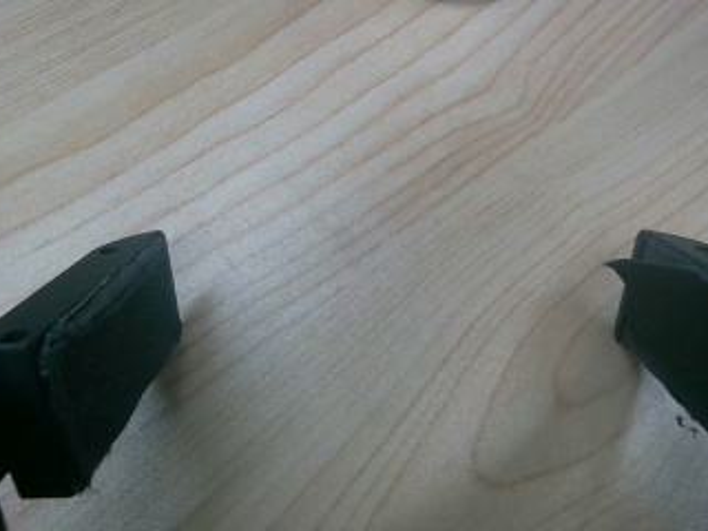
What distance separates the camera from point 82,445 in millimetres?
63

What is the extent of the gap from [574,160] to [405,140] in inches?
1.59

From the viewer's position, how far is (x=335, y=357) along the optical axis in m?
0.097

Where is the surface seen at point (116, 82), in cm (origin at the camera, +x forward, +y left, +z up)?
(12.5, 6.2, 4.7)

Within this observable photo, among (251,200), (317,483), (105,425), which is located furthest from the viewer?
(251,200)

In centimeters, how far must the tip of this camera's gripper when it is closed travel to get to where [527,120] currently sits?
4.9

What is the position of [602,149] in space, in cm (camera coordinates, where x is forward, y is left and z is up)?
(11.4, -6.0, 2.8)

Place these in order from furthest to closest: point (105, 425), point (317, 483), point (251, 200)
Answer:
point (251, 200)
point (317, 483)
point (105, 425)

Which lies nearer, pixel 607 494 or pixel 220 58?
pixel 607 494

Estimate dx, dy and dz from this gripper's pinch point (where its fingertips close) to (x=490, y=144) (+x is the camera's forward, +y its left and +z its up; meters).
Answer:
(0.004, -0.021, 0.031)

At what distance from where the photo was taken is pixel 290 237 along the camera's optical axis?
107 millimetres

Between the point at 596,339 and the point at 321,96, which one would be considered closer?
the point at 596,339

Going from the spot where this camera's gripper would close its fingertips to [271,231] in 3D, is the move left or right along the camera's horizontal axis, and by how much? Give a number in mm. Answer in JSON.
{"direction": "left", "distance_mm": 30}

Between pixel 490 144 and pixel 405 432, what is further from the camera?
pixel 490 144

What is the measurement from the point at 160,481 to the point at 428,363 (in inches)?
2.16

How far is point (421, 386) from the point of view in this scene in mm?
94

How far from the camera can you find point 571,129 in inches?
4.59

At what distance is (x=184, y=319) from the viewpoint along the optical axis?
10.1 cm

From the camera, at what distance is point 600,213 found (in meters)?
0.108

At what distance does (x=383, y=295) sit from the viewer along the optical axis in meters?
0.102

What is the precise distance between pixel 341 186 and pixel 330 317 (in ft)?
0.103

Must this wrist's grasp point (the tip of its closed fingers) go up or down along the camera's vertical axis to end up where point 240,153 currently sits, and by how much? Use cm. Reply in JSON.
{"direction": "up", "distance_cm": 2.9}

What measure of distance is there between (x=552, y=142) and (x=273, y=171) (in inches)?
2.66

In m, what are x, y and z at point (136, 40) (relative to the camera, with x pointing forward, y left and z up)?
(0.130, 0.059, 0.061)

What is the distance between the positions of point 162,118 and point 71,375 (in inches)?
3.12

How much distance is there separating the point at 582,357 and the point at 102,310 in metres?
0.087

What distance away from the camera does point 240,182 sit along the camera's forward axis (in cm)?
11.3
